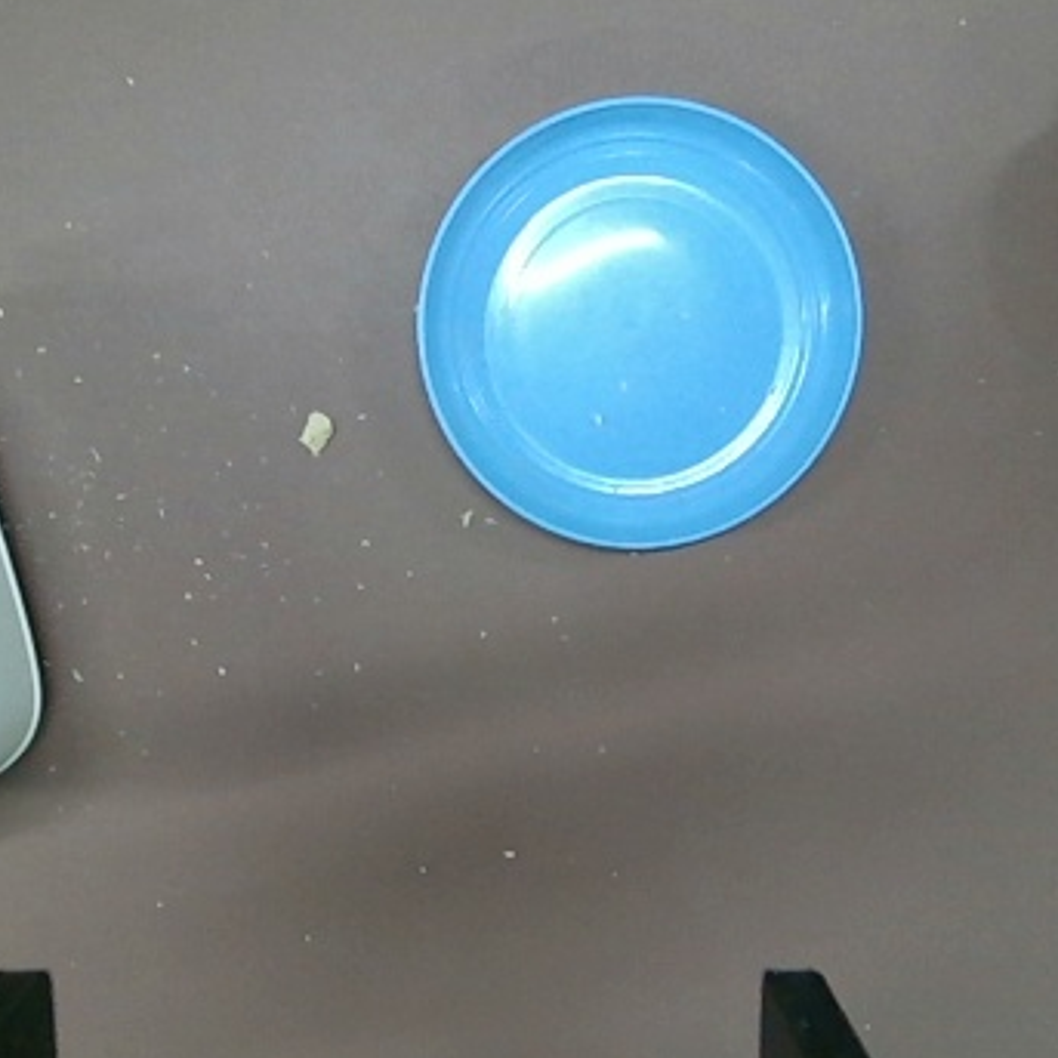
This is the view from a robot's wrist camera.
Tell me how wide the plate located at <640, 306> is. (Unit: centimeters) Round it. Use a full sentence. In reality, the plate located at <640, 306> is 20 cm wide.
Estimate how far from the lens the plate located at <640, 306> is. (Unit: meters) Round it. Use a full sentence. In camera coordinates, the plate located at <640, 306> has a depth of 0.54 m.
